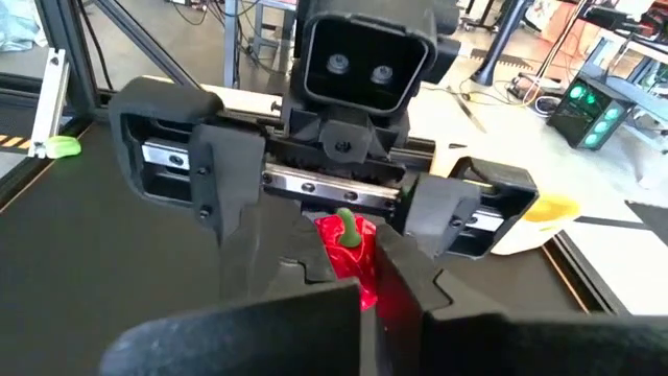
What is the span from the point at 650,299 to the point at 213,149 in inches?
87.16

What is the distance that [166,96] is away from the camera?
0.134 metres

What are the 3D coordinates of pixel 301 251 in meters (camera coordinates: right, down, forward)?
(-0.008, 0.015, 0.081)

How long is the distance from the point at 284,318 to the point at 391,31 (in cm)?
10.9

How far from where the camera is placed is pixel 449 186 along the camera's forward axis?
141 millimetres

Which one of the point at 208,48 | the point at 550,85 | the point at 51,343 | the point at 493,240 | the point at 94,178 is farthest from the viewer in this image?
the point at 550,85

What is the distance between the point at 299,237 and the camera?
8.9 cm

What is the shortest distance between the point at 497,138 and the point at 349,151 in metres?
2.971

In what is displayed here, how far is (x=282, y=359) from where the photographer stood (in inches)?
1.84

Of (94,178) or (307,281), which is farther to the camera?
(94,178)

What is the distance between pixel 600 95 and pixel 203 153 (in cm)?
350.3

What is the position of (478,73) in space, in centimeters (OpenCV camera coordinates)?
(151.4, -122.2, 358.1)

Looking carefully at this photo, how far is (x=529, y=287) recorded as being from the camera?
0.445 meters

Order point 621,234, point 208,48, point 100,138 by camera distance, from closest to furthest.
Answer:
point 100,138, point 621,234, point 208,48

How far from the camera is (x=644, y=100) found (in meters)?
2.765

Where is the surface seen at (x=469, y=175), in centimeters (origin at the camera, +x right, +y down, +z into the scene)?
(6.1, -0.6, 15.5)

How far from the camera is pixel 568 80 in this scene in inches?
138.25

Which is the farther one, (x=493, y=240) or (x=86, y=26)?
(x=86, y=26)

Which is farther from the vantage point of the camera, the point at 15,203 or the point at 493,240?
the point at 15,203

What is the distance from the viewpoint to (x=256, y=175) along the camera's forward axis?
0.138m

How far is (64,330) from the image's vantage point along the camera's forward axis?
298 mm

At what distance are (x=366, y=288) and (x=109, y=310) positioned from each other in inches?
12.59

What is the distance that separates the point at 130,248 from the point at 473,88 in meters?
3.768
